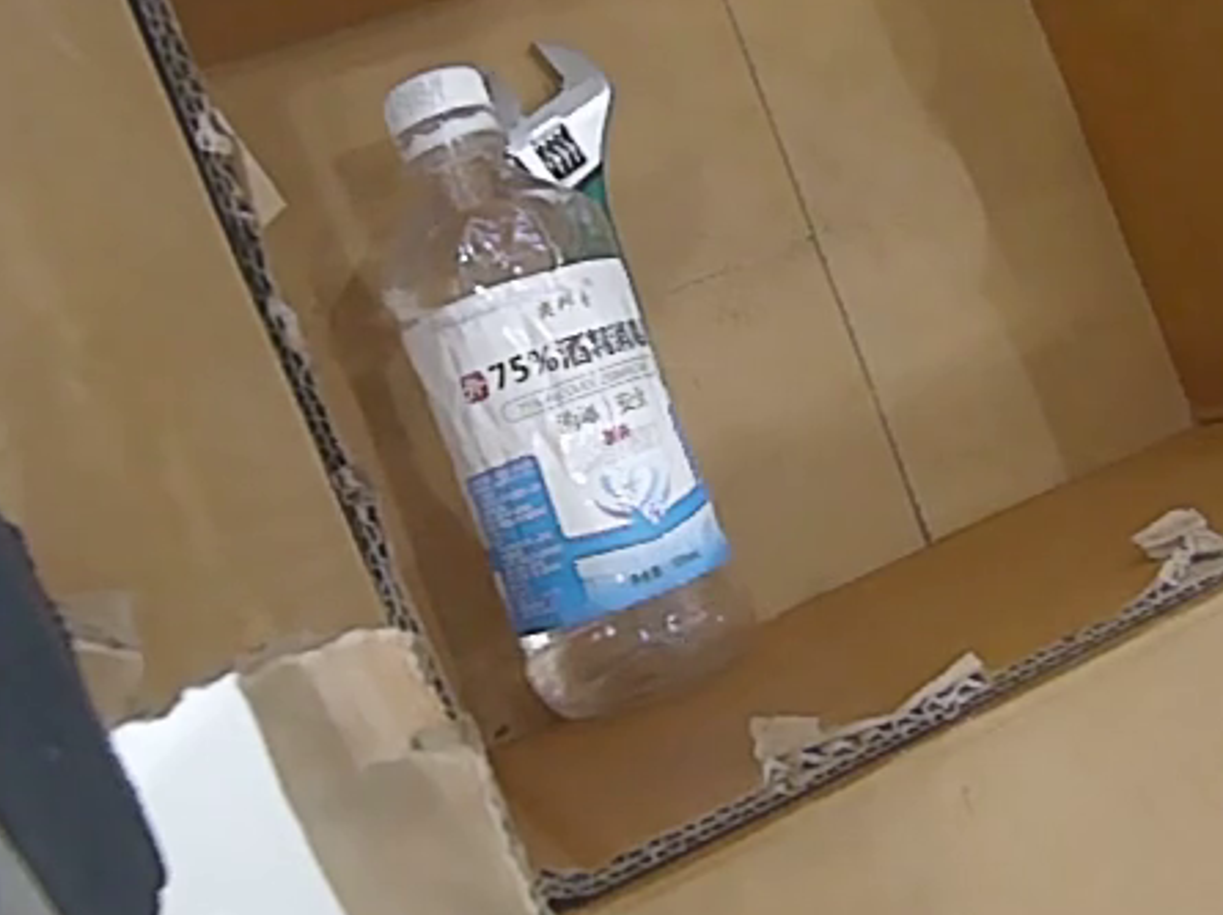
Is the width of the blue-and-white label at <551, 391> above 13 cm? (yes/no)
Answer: No.
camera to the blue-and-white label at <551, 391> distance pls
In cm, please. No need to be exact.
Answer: 35
